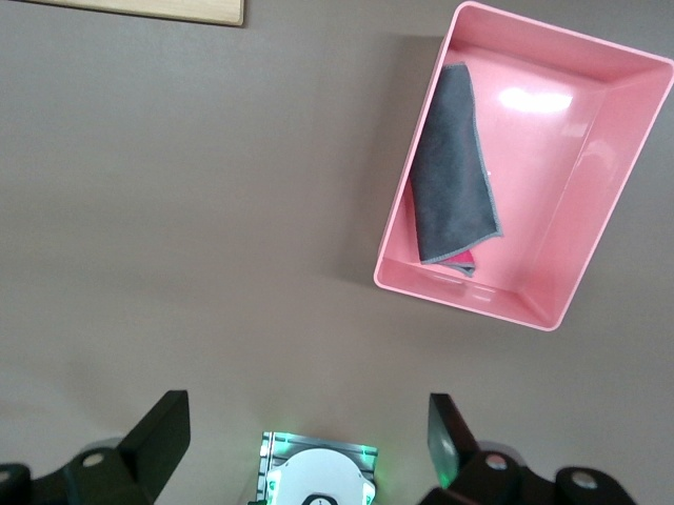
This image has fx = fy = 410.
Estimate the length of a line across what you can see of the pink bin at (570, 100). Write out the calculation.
Physical span: about 32.3 cm
Opposite edges: (482, 313), (566, 30)
Span in the image = sqrt((566 - 482)^2 + (313 - 30)^2) = 295 px
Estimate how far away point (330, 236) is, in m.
0.589
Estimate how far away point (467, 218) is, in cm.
54.6
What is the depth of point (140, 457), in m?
0.114
